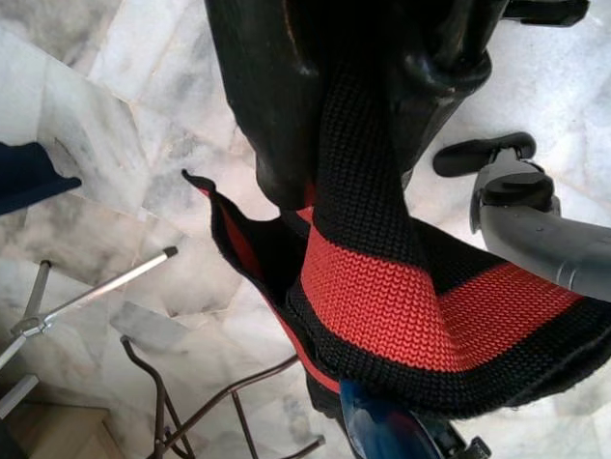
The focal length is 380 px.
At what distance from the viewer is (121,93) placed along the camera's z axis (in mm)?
852

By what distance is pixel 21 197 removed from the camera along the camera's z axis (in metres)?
0.779

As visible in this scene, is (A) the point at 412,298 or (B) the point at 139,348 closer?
(A) the point at 412,298

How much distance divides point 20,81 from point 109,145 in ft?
0.804

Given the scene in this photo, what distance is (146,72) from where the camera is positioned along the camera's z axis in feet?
2.696

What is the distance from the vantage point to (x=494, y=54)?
66.8 centimetres

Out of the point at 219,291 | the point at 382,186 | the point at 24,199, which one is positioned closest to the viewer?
the point at 382,186

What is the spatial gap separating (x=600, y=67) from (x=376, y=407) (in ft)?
2.719

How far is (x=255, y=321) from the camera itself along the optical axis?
1072 millimetres

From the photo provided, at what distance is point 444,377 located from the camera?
60 mm

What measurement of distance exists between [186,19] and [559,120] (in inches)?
29.09

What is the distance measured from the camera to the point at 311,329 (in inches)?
2.85

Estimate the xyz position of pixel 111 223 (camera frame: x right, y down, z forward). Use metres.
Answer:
(-0.520, -0.015, 1.013)

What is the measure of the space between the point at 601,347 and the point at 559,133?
78.9 centimetres

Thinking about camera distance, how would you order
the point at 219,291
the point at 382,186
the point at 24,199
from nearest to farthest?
the point at 382,186 → the point at 24,199 → the point at 219,291

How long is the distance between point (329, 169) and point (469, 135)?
76.3 centimetres

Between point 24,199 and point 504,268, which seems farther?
point 24,199

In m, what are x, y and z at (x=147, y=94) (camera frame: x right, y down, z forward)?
(-0.350, -0.299, 0.840)

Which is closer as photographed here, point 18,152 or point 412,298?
point 412,298

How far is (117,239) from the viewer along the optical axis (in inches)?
40.61

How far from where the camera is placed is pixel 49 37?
2.724 feet

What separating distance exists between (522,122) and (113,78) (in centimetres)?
85.4

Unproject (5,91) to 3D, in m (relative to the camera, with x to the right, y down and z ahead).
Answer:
(-0.719, -0.331, 0.905)
